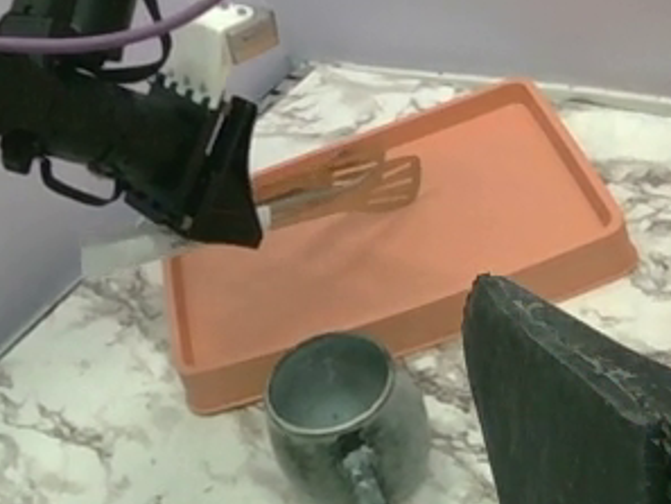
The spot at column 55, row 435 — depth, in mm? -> Approximately 753 mm
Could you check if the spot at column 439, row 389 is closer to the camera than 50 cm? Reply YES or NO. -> NO
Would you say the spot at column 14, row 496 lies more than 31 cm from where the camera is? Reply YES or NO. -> YES
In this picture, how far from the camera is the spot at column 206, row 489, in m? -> Approximately 0.672 m
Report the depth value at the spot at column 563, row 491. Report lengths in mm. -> Approximately 112 mm
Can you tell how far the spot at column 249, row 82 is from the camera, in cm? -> Approximately 108.4 cm
